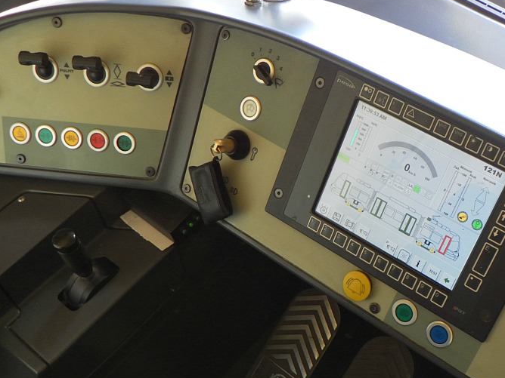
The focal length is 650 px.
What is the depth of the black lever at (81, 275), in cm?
94.7
